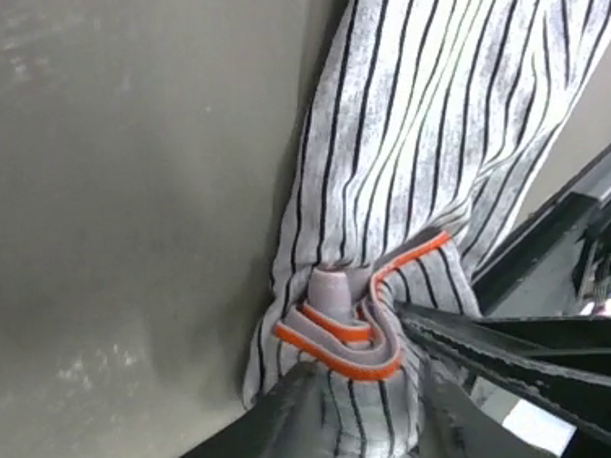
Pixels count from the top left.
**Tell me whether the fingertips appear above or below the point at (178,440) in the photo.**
above

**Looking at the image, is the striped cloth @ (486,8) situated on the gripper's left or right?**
right

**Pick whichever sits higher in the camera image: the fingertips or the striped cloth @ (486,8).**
the striped cloth @ (486,8)

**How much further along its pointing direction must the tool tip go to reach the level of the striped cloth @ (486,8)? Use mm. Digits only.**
74

